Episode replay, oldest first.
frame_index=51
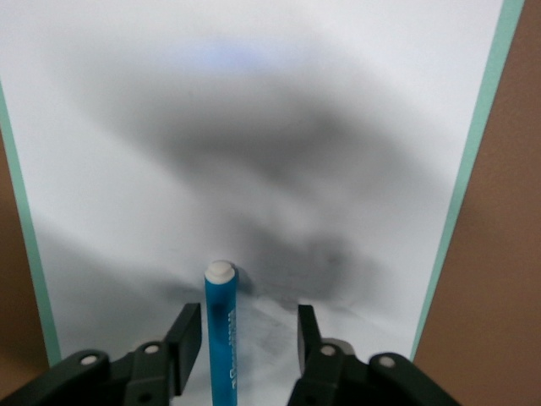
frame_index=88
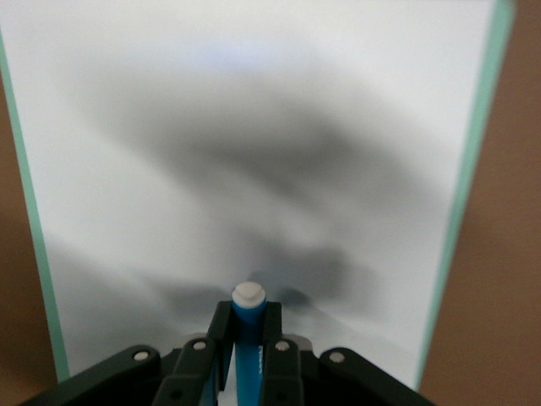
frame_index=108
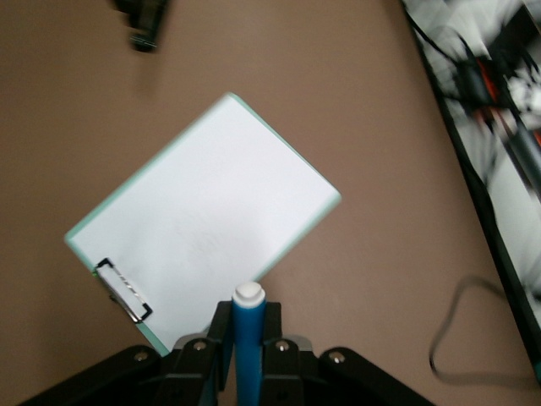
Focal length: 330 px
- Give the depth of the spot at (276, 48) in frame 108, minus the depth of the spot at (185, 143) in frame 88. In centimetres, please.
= 34.6
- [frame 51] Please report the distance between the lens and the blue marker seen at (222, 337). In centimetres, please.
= 17.4
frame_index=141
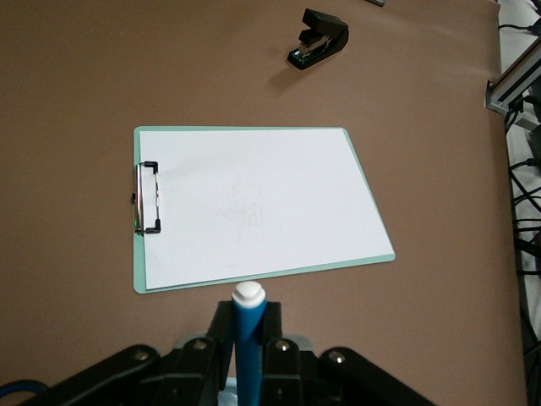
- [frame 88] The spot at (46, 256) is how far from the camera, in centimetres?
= 18.2
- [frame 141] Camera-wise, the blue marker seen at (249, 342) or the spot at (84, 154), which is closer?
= blue marker seen at (249, 342)
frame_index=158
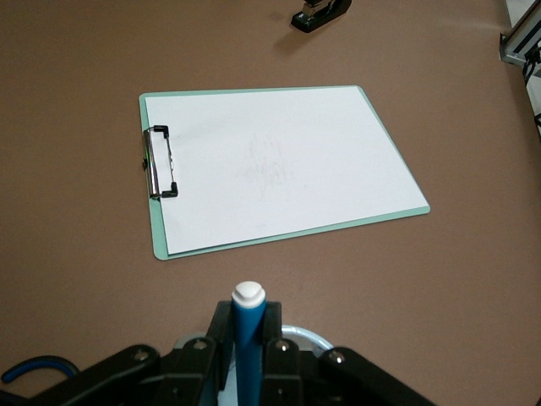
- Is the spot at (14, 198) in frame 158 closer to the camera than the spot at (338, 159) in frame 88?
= no
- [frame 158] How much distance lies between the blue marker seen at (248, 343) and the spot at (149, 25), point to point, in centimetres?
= 49.3
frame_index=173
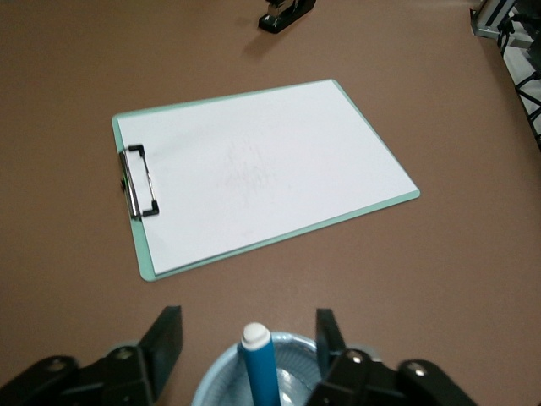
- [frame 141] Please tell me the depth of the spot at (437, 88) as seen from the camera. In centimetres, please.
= 64.3
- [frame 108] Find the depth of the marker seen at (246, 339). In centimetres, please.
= 14.5
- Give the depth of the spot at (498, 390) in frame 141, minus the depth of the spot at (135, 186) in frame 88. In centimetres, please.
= 19.5
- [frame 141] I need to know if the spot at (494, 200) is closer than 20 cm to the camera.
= no
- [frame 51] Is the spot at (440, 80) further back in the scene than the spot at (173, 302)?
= no
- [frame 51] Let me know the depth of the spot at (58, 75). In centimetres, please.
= 14.6
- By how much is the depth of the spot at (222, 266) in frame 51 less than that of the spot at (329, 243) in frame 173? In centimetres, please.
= 15.4
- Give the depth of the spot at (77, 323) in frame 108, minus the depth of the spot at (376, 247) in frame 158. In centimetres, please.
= 6.7
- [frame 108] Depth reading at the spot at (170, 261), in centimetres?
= 42.7
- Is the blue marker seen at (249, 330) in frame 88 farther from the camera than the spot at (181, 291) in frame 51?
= no
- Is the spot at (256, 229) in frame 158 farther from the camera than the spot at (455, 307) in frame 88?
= yes
